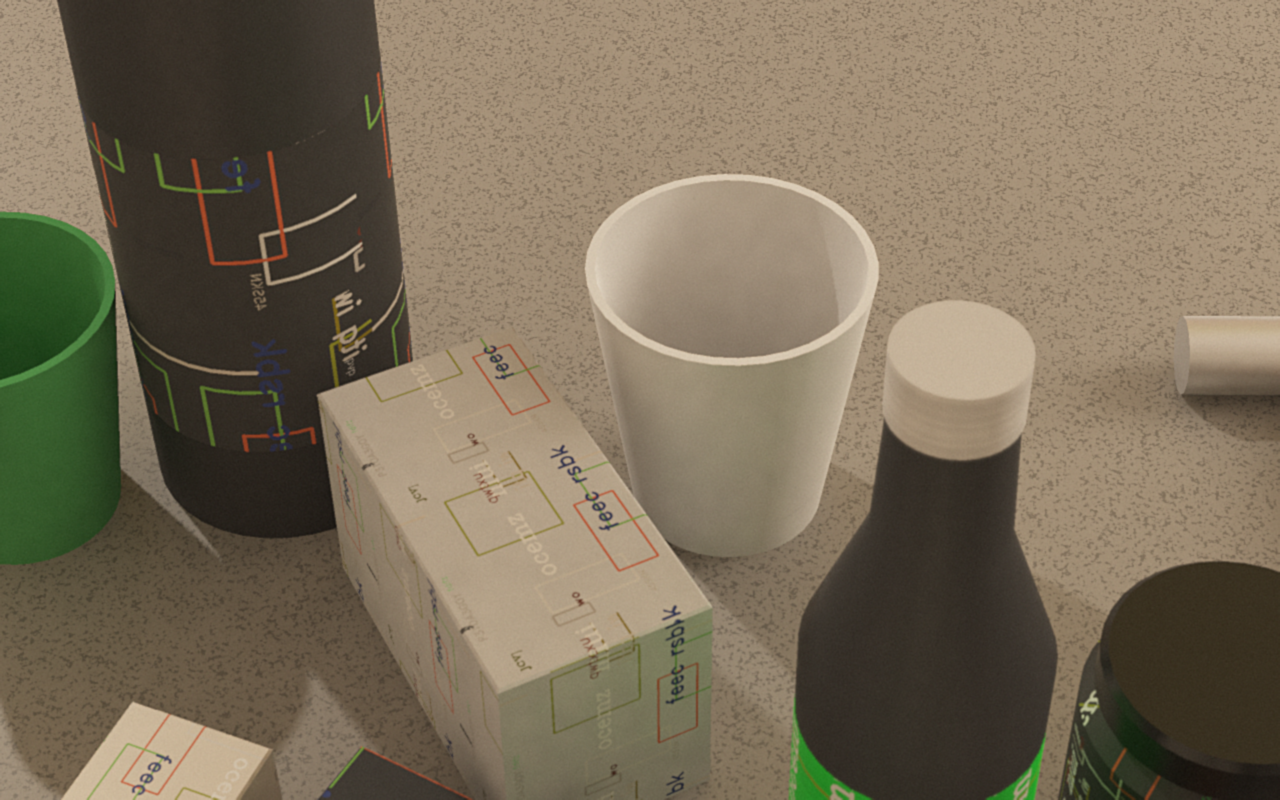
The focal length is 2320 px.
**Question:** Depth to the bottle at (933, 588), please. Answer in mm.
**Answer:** Approximately 501 mm

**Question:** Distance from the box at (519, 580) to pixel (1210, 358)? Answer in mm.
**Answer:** Approximately 274 mm

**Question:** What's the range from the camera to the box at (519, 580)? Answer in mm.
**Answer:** Approximately 634 mm

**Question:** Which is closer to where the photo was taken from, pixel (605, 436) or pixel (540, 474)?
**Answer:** Pixel (540, 474)

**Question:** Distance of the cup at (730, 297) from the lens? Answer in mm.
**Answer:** Approximately 756 mm

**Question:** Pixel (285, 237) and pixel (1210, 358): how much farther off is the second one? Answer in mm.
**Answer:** Approximately 109 mm

